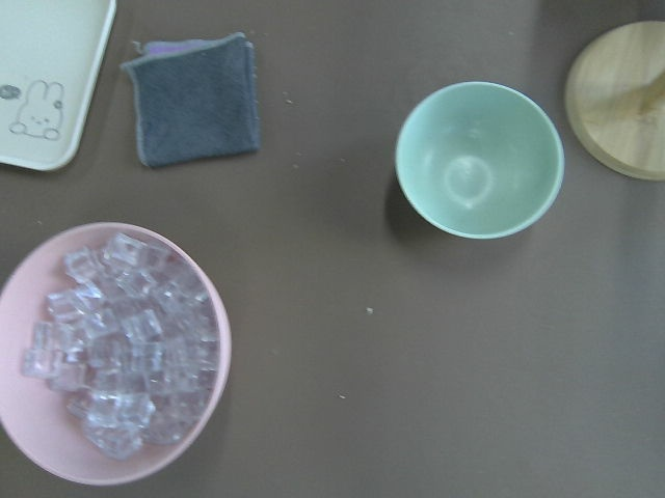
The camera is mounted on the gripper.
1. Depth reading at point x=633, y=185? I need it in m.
0.426
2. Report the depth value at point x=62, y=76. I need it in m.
0.519
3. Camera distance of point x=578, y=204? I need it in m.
0.429
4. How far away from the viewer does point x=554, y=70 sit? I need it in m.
0.450
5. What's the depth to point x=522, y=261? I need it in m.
0.430
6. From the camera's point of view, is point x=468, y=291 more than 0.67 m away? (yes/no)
No.
